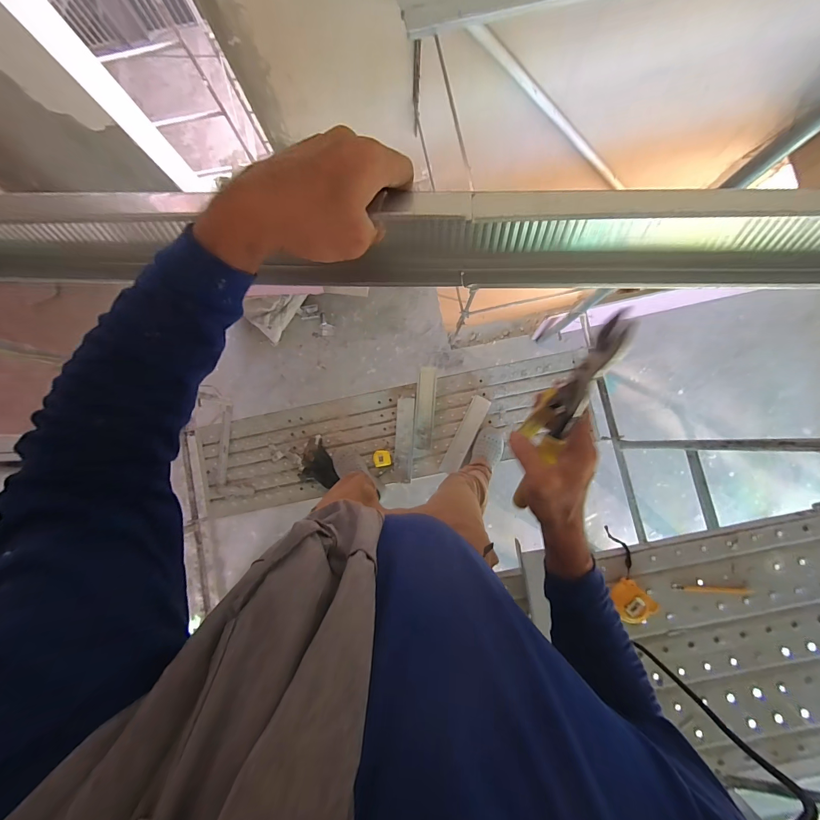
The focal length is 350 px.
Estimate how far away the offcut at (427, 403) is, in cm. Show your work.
Opposite edges: (428, 366), (422, 450)
Actual size across the line of sight ~ 37.4 cm
Size in the image = sqrt((428 - 422)**2 + (450 - 366)**2) = 84 px
Depth = focal length * actual size / size in the image = 350 * 37.4 / 84 = 155.8 cm
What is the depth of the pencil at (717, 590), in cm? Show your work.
Opposite edges: (673, 588), (751, 592)
Actual size across the line of sight ~ 15.3 cm
Size in the image = sqrt((751 - 673)**2 + (592 - 588)**2) = 78 px
Depth = focal length * actual size / size in the image = 350 * 15.3 / 78 = 68.7 cm
